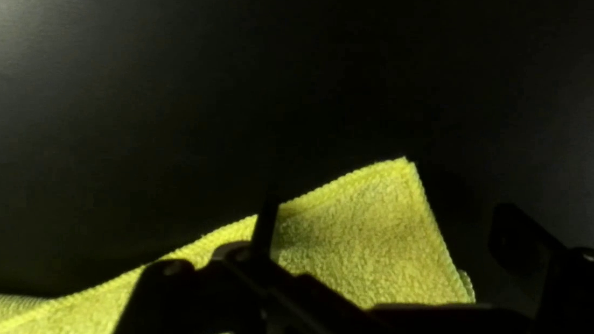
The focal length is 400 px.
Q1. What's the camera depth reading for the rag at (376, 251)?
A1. Approx. 6.5 inches

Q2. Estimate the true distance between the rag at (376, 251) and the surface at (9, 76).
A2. Approx. 6.1 inches

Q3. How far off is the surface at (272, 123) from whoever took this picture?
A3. Approx. 6.0 inches

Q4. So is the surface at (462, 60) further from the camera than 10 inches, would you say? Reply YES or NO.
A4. NO

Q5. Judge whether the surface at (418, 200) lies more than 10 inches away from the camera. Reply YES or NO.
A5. NO

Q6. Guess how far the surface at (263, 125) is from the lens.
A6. Approx. 6.1 inches

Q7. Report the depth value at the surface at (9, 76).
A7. Approx. 5.8 inches

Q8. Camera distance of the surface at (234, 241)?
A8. Approx. 6.5 inches

